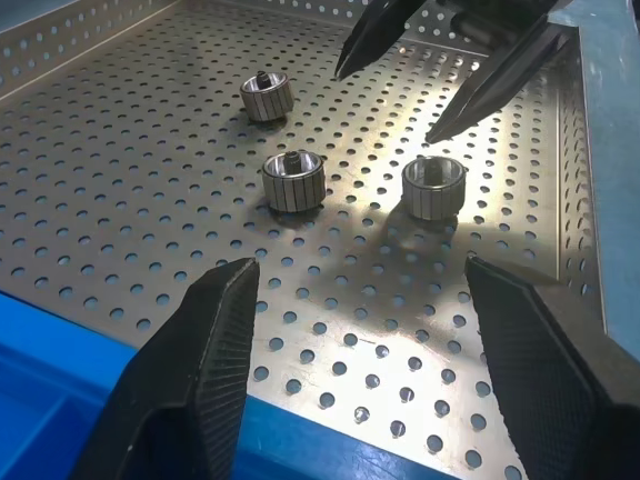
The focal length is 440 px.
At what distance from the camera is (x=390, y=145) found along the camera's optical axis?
11.68 inches

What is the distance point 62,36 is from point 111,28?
0.052 m

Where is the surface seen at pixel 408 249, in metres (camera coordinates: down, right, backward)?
(0.005, 0.047, -0.231)

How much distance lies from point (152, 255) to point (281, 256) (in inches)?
2.60

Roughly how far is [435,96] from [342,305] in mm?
213

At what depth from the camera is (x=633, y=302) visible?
20.5 cm

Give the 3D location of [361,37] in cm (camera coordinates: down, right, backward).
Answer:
(-10.9, 2.3, -22.9)

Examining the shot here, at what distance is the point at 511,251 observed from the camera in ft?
0.755

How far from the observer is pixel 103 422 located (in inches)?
2.44

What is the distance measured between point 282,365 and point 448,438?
7.1cm

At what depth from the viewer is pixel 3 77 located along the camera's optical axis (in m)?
0.310

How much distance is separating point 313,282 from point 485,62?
0.134 metres

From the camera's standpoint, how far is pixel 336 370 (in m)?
0.184

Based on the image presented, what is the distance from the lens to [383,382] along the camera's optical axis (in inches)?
7.13

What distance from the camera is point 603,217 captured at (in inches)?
9.59

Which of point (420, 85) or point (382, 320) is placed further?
point (420, 85)

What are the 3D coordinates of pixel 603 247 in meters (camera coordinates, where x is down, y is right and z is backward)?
(0.004, 0.151, -0.228)

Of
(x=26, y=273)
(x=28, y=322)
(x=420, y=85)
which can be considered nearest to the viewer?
(x=28, y=322)

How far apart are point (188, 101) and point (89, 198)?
4.46 inches

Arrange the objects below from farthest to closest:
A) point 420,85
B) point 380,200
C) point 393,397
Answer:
1. point 420,85
2. point 380,200
3. point 393,397

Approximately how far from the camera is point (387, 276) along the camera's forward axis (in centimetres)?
21.9

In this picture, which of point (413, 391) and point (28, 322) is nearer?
point (28, 322)

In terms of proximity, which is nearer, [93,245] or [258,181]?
[93,245]
